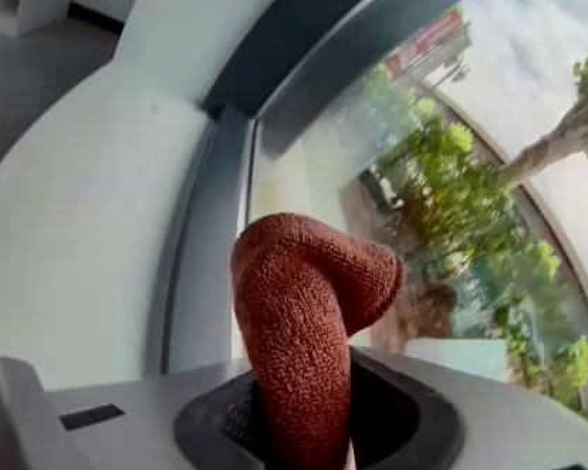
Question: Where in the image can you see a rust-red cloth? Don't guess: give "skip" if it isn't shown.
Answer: (300, 321)

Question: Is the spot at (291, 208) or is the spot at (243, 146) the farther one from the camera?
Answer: the spot at (291, 208)

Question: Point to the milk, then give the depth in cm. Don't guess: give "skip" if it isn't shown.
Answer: skip

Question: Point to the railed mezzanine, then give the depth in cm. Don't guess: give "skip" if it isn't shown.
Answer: skip

